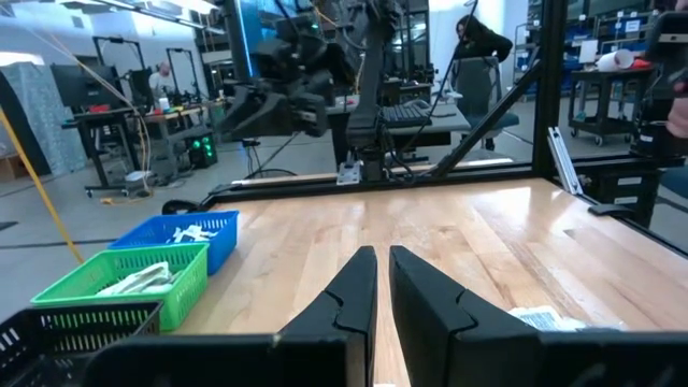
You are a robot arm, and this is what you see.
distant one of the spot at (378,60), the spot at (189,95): spot at (189,95)
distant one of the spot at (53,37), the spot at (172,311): spot at (53,37)
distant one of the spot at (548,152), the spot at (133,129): spot at (133,129)
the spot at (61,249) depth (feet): 9.0
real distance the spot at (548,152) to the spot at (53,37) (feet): 17.7
